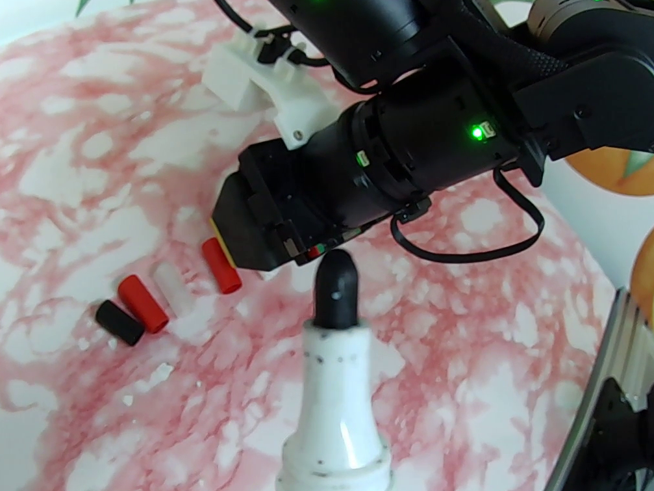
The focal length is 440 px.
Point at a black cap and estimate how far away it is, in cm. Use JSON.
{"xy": [119, 323], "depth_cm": 24.0}
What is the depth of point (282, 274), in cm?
31.8
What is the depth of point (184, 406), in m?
0.25
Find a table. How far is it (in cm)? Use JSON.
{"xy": [28, 138], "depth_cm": 26.8}
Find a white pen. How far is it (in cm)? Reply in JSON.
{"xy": [334, 443], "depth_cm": 4.7}
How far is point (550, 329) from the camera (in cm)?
43.2
